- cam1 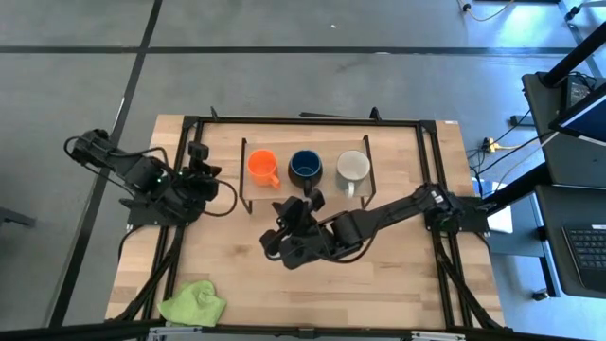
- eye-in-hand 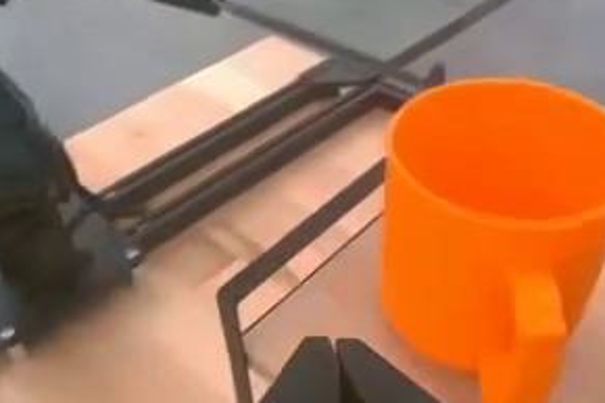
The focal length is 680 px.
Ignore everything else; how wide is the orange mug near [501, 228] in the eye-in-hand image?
Around 8 centimetres.
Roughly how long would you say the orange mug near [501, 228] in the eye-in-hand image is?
Around 11 centimetres.
